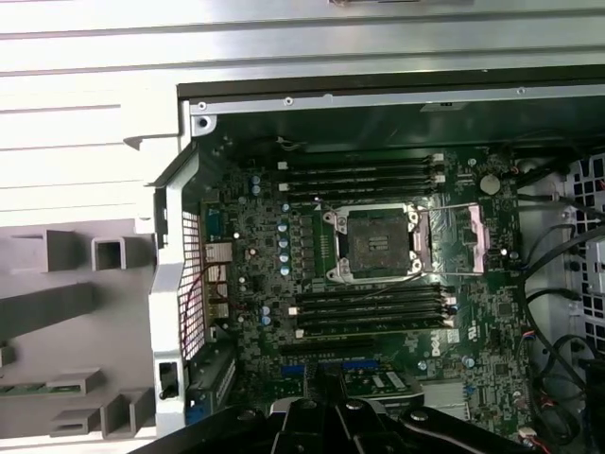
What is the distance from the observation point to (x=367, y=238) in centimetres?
36.3

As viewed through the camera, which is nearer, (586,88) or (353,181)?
(586,88)

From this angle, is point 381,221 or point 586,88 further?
point 381,221

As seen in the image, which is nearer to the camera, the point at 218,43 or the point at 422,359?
the point at 422,359

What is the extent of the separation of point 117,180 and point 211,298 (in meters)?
0.159

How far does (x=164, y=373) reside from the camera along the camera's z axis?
21.0cm

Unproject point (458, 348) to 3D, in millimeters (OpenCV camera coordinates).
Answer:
(154, 114, 364)

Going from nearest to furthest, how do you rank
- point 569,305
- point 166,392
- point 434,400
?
point 166,392
point 434,400
point 569,305

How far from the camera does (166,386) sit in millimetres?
209

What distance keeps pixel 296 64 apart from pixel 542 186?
0.286 m

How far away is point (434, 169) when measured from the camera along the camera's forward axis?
355 mm

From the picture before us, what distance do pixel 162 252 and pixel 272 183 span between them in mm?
161

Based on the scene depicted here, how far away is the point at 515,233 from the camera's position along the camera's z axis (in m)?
0.369

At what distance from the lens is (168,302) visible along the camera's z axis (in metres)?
0.209

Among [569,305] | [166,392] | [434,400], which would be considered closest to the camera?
[166,392]

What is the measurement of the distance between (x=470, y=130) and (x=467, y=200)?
78 mm

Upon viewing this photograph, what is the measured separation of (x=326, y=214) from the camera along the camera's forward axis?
0.363 m

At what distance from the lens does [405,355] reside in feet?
1.189

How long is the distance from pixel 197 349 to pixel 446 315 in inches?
8.96

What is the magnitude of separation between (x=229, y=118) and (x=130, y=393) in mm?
293

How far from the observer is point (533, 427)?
360 mm

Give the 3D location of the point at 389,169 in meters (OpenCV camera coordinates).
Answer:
(0.086, -0.061, 0.366)

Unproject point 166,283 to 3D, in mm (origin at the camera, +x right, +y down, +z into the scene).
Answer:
(-77, 29, 214)
